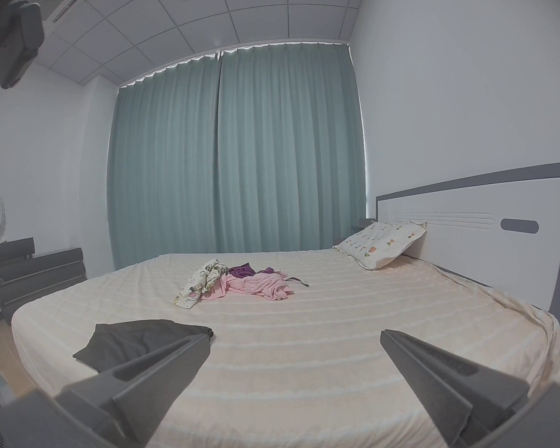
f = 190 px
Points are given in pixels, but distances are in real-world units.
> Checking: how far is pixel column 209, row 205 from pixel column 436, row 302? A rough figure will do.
Approximately 201 centimetres.
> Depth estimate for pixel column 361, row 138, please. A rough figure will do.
Approximately 182 centimetres.
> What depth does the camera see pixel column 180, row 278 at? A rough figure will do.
Approximately 91 centimetres.
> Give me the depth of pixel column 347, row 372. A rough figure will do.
Approximately 27 centimetres.
